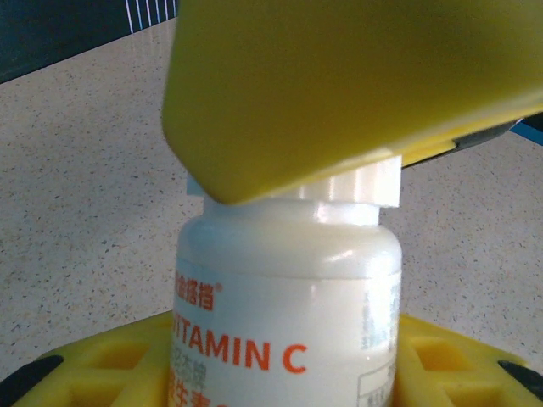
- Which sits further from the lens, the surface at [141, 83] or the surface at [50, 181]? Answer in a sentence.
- As for the surface at [50, 181] and the surface at [141, 83], the farther away is the surface at [141, 83].
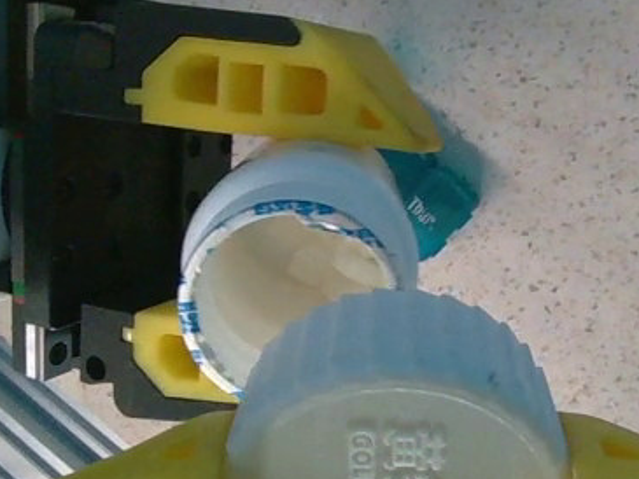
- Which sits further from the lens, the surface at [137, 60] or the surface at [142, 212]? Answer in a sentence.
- As for the surface at [142, 212] and the surface at [137, 60], the farther away is the surface at [142, 212].
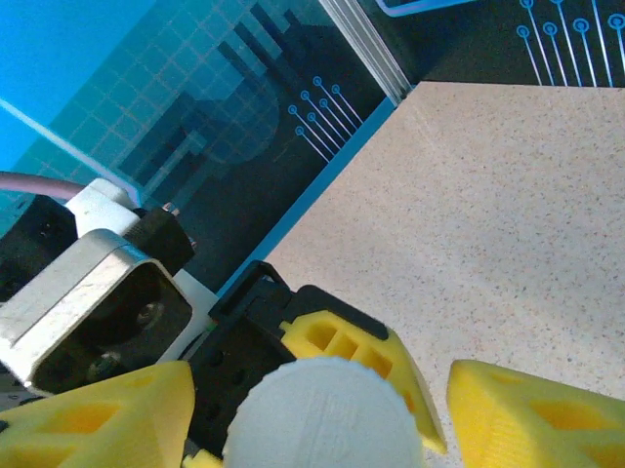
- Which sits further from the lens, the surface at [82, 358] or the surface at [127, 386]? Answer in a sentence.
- As for the surface at [127, 386] and the surface at [82, 358], the farther away is the surface at [82, 358].
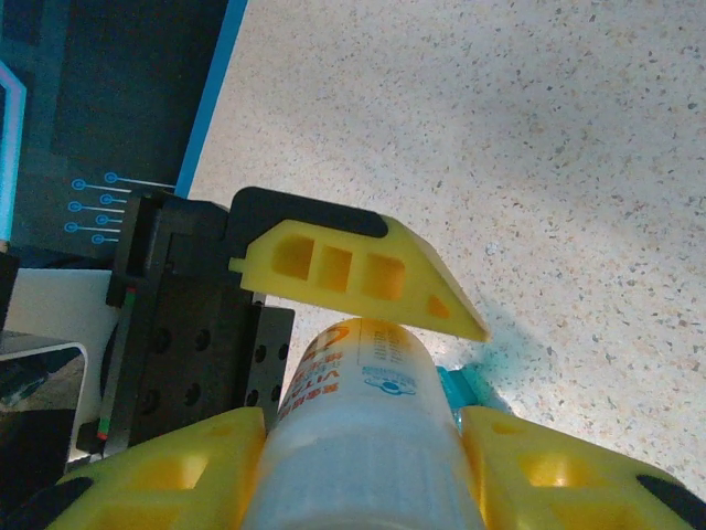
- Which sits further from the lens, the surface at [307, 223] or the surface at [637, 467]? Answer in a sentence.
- As for the surface at [637, 467] and the surface at [307, 223], the farther away is the surface at [307, 223].
